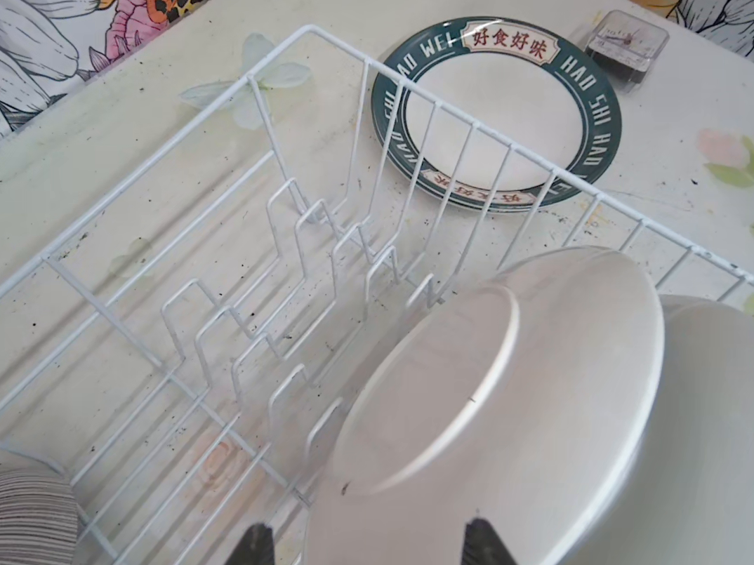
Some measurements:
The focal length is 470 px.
Prompt: Suppose the left side of the image were blacked out. Would the part of the white plate at column 496, row 418 be hidden?
Response: no

Prompt: Which side should I shove the dish rack at column 164, row 363 from, right or left, so it slides out of the frame across the more distant side edge?
Response: left

Prompt: To centre the white plate at column 496, row 418 by trimming the frame, which side should I trim, left or right?
Response: left

